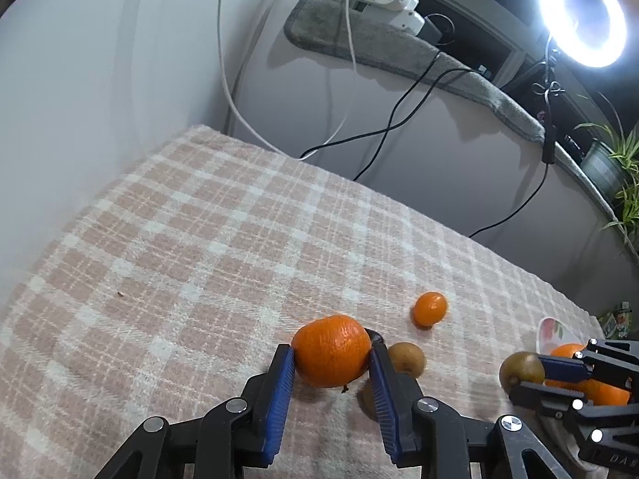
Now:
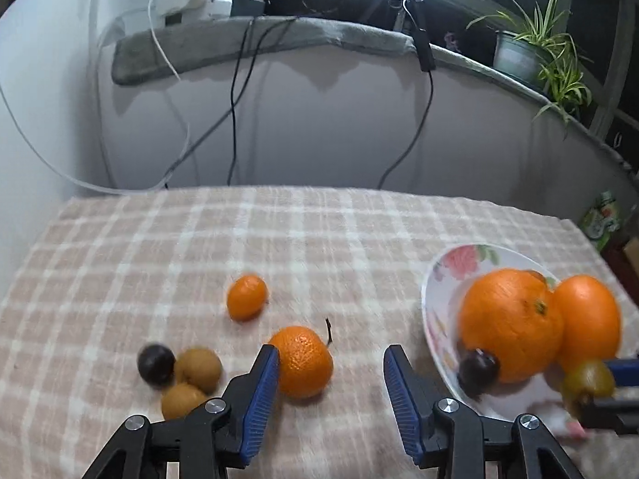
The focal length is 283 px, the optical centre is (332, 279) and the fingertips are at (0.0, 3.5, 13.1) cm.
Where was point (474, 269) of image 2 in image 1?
[550, 337]
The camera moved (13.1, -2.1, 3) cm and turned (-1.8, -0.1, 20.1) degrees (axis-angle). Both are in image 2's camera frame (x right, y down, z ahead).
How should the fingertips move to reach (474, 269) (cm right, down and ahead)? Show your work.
Match in image 1: (550, 337)
Lens distortion: too large to triangulate
Estimated depth ≈ 20.6 cm
Right of the camera ≈ 11.4 cm
Down from the camera ≈ -0.9 cm
From the fingertips = (right, down, depth) - fingertips = (11.4, -0.9, 20.6) - (0.0, 3.5, 13.1) = (11.4, -4.4, 7.5) cm
Would closing now pinch that exact spot? no
